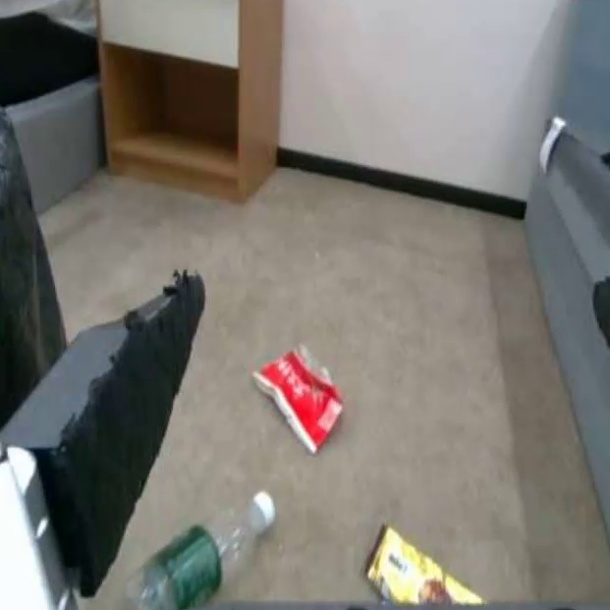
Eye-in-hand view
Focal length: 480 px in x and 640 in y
> Need the red-and-white packet at 302,398's length.
15 centimeters
> At what distance from the camera does the gold-brown wrapper at 419,569 appear?
56 centimeters
> Kindly provide the distance between the gold-brown wrapper at 419,569 and the red-and-white packet at 302,398.
28 centimeters
